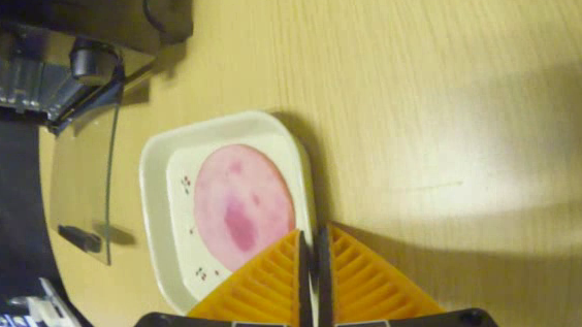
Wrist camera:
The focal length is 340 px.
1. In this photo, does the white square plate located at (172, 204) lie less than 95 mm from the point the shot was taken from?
No.
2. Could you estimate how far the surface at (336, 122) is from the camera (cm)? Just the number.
14.3
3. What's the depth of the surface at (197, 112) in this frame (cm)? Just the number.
20.8
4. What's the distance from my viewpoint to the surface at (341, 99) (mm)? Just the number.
140
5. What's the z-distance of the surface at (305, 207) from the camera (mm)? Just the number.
140
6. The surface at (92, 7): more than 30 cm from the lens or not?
No.
